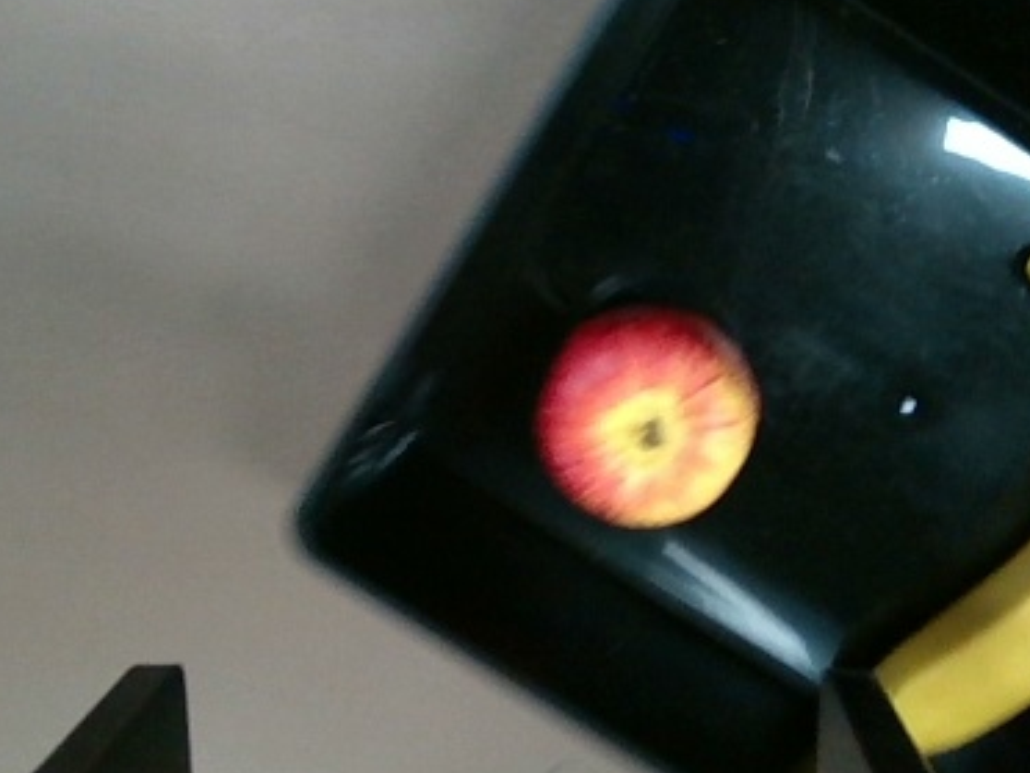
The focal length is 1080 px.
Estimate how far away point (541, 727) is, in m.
0.431
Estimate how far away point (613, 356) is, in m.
0.332
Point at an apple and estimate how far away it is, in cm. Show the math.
Pixel: (652, 392)
Opposite edges: (596, 516), (696, 315)
Span in pixels = √((696 − 596)² + (516 − 315)²) = 225 px
Real span ≈ 7.2 cm
Distance = focal length × real span / span in pixels = 1080 × 7.2 / 225 = 34.6 cm
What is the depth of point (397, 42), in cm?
38.2
